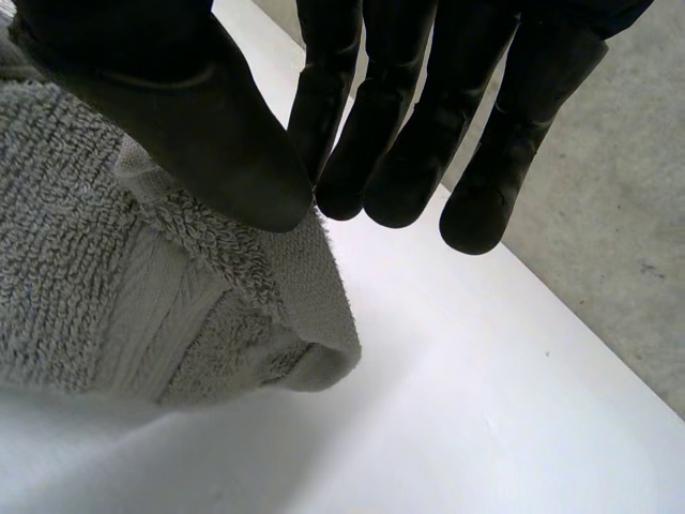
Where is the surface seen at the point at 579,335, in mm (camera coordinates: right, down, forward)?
(305, 104, 530)

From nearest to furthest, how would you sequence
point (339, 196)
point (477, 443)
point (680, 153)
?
point (339, 196) < point (477, 443) < point (680, 153)

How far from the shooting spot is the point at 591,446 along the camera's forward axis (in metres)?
0.35

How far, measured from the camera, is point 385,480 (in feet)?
0.71

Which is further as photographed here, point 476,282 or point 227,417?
point 476,282

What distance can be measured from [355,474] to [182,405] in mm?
92

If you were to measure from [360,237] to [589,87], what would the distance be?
393mm

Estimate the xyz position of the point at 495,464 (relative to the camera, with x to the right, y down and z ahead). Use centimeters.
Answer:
(10.0, 13.5, 26.9)

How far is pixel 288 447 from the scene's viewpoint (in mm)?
199

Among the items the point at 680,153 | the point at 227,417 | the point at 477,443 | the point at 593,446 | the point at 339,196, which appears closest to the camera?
the point at 339,196

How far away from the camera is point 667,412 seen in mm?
517

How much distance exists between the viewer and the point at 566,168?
1.854 ft

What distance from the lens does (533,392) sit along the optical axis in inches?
14.05

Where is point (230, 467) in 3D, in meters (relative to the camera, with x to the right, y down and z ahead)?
(-0.046, 0.091, 0.178)

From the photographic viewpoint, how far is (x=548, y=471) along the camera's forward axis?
0.969ft

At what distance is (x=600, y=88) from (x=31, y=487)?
2.126 feet

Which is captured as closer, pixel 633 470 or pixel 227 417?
pixel 227 417

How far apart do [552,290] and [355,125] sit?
21.96 inches

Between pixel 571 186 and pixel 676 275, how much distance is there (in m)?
0.17

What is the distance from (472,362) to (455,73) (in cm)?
26.8

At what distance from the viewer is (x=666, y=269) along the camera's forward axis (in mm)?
519

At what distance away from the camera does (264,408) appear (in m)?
0.21
